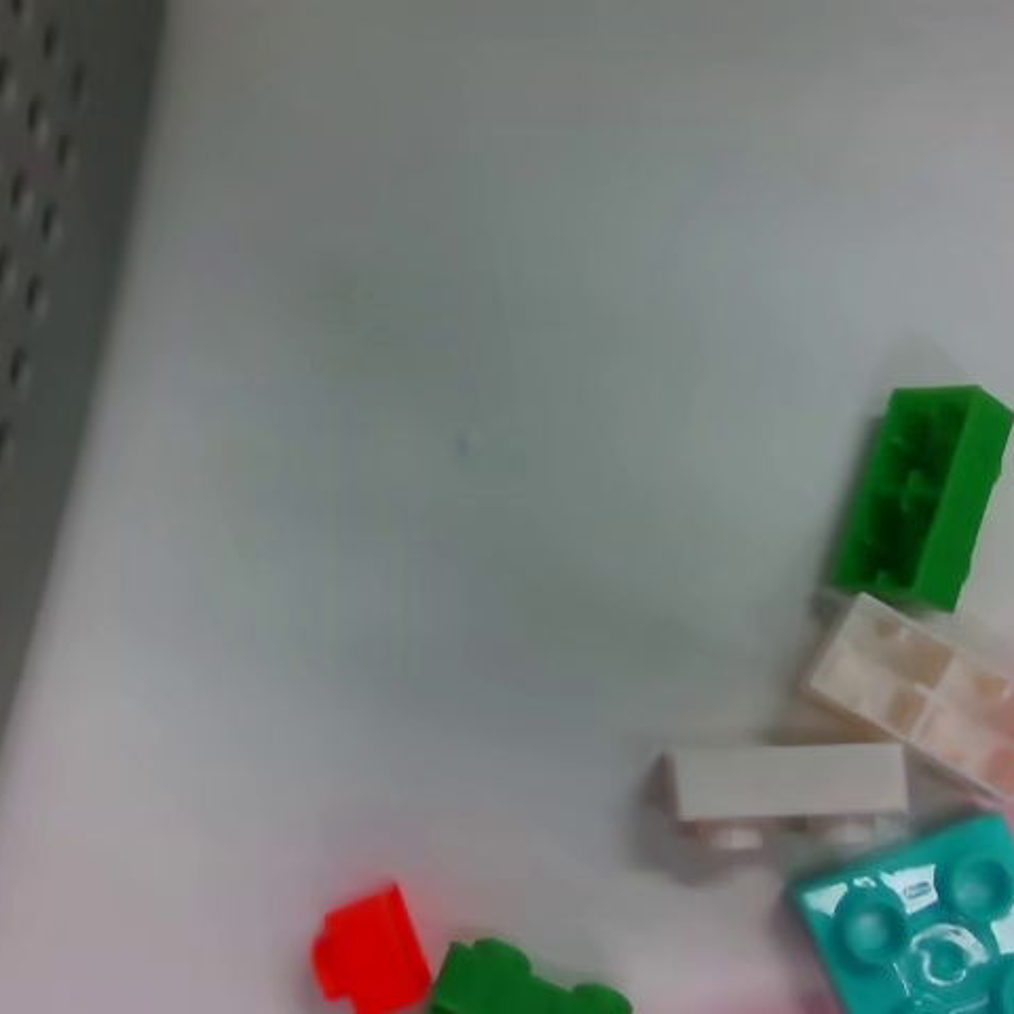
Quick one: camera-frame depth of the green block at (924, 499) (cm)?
18.7 cm, roughly.
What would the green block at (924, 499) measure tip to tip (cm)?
It's 3.2 cm long.
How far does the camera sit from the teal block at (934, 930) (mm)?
Depth: 180 mm.
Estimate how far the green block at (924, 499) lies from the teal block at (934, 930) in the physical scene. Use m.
Estimated: 0.060 m.
